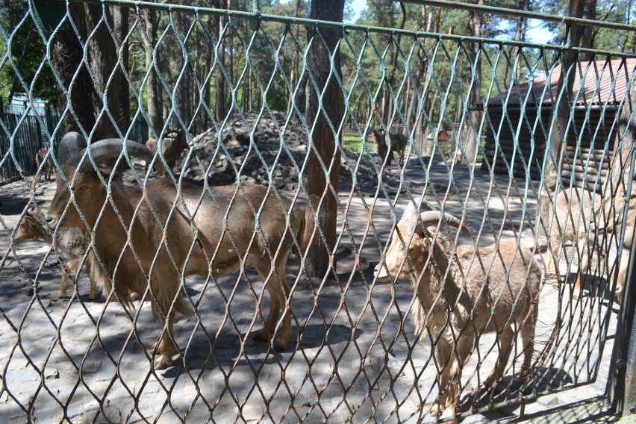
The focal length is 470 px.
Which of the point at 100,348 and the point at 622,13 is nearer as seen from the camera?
the point at 100,348

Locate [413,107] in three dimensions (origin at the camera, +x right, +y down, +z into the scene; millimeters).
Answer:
(6266, -6855, 30797)

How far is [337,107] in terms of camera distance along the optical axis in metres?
6.09

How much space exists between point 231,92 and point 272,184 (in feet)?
1.63

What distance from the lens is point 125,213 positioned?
3.90 metres

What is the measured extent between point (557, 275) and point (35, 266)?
260 inches

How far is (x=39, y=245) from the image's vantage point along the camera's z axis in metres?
7.55

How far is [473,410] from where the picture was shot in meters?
3.11

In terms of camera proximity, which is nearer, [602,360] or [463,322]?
[463,322]

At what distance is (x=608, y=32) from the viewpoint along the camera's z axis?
29297mm

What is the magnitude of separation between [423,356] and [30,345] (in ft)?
12.4

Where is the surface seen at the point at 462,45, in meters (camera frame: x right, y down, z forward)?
(0.79, -0.91, 2.56)

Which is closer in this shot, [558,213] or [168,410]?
[168,410]

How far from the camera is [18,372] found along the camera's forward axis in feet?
13.1

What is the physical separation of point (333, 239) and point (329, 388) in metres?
2.61

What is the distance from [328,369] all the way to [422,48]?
2938 mm

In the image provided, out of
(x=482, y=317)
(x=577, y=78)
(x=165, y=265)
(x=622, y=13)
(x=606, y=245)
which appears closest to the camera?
(x=606, y=245)

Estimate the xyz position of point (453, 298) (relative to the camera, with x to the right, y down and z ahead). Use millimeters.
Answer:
(1006, 640, 3475)

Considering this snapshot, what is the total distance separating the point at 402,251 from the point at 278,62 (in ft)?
5.20

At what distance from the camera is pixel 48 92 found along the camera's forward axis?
19594 millimetres

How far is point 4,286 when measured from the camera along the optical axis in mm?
5992

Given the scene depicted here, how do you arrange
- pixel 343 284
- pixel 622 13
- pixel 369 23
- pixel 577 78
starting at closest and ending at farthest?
pixel 343 284
pixel 577 78
pixel 622 13
pixel 369 23

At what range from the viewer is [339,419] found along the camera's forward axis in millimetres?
3498
